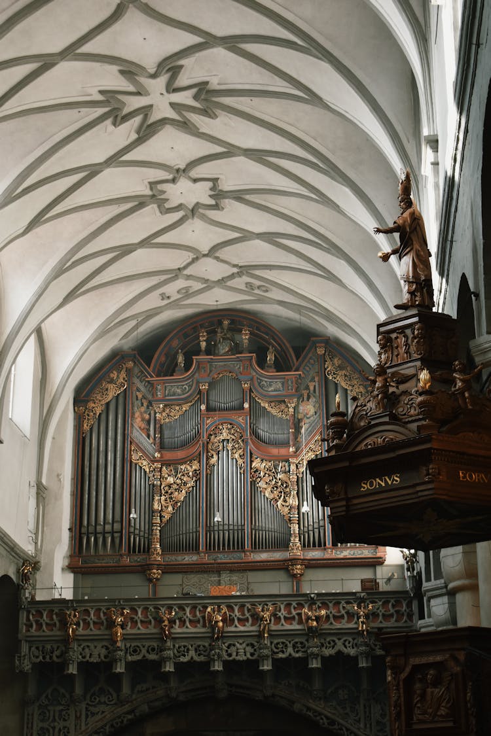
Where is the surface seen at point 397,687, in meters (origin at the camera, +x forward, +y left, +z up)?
(7.93, -1.17, -2.45)

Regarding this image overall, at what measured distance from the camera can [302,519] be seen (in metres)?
23.0

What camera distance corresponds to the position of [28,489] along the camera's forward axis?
72.7 ft

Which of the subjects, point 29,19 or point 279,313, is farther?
point 279,313

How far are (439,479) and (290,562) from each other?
1550cm

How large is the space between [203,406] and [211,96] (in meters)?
8.75

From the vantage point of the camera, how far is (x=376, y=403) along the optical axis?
26.4 feet

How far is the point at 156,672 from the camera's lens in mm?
20391

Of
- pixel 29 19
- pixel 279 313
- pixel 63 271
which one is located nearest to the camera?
pixel 29 19

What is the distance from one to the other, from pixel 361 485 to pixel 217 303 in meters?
17.3

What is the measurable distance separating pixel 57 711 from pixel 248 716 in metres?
3.77

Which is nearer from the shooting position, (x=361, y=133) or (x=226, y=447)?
(x=361, y=133)

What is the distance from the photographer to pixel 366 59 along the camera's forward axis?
48.5 ft

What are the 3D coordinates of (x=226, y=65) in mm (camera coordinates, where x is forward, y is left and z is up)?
(16500, 308, 4824)

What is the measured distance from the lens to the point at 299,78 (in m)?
16.0

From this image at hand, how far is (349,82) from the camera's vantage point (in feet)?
49.0

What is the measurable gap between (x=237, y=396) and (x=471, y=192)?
52.6ft

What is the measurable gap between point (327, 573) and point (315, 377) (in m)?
4.57

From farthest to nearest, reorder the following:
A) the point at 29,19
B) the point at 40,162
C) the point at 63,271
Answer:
the point at 63,271
the point at 40,162
the point at 29,19

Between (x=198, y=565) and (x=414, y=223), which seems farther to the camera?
(x=198, y=565)

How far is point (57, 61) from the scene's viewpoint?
51.7 ft

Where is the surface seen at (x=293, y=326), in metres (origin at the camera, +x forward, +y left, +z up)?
(25.41, -1.18, 1.01)

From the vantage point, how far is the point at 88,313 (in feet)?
77.2
